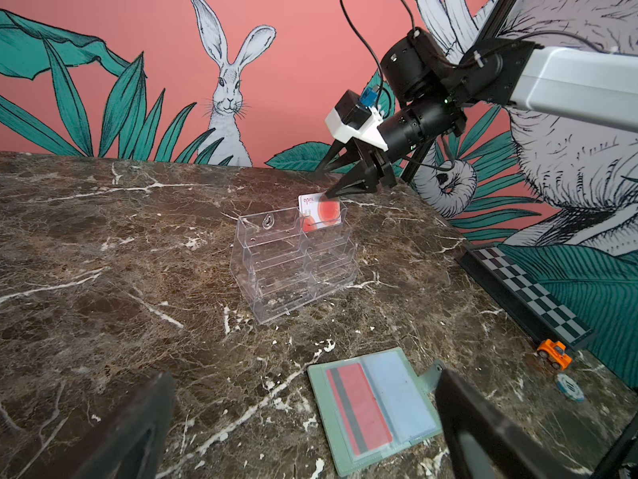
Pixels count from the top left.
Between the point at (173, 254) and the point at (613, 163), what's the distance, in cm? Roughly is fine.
87 centimetres.
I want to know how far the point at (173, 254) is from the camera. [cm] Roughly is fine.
40 centimetres.
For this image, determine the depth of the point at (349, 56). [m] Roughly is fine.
0.64 metres.
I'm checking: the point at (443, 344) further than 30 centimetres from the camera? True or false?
True.
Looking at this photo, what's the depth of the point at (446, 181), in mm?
902 millimetres.
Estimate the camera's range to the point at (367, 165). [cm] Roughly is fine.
37 centimetres.
